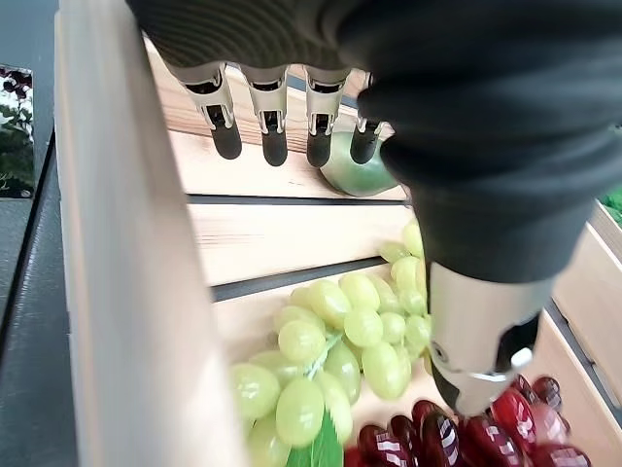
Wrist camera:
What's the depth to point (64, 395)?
11.9 cm.
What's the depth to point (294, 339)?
15.1 cm.
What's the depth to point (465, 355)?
8.5 cm.
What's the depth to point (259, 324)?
18.6 cm.
